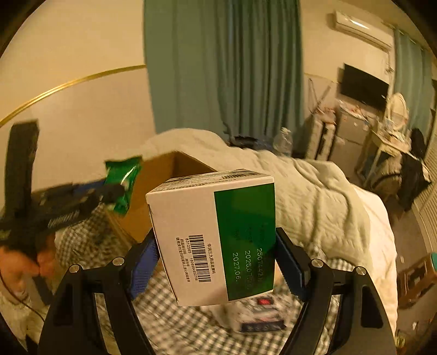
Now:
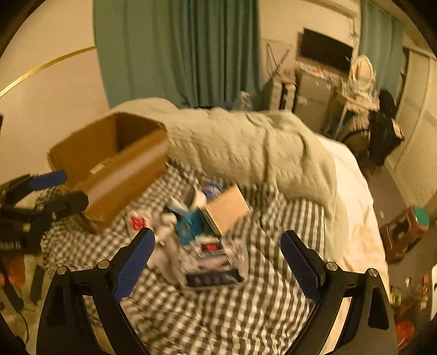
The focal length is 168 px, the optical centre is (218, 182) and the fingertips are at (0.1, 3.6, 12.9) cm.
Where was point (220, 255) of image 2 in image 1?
[272, 309]
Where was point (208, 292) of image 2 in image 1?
[255, 336]
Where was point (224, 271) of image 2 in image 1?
[273, 321]
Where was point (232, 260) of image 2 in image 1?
[282, 314]
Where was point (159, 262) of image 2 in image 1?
[214, 308]
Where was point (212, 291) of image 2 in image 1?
[258, 335]
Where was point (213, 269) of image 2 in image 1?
[265, 320]
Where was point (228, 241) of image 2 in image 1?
[277, 296]
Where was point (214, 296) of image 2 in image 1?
[260, 340]
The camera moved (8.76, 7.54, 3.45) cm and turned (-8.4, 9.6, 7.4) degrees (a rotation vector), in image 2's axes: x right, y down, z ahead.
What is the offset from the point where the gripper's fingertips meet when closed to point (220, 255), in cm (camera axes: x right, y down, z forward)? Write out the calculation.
Same point in image 1: (272, 309)
Lens distortion: too large to triangulate
Depth ≈ 27.5 cm
Right of the camera ≈ 0.3 cm
Down from the camera ≈ 12.9 cm
Offset = (right, down, depth) - fingertips = (0.3, 12.9, 27.5) - (0.1, 3.6, 12.9) = (0.2, 9.3, 14.6) cm
Between the fingers? no
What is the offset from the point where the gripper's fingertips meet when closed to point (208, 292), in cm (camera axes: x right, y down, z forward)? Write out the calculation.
Same point in image 1: (255, 336)
Lens distortion: too large to triangulate
Depth ≈ 25.4 cm
Right of the camera ≈ -1.8 cm
Down from the camera ≈ 19.8 cm
Offset = (right, down, depth) - fingertips = (-1.8, 19.8, 25.4) - (0.1, 3.6, 12.9) = (-1.9, 16.2, 12.5) cm
Between the fingers? no
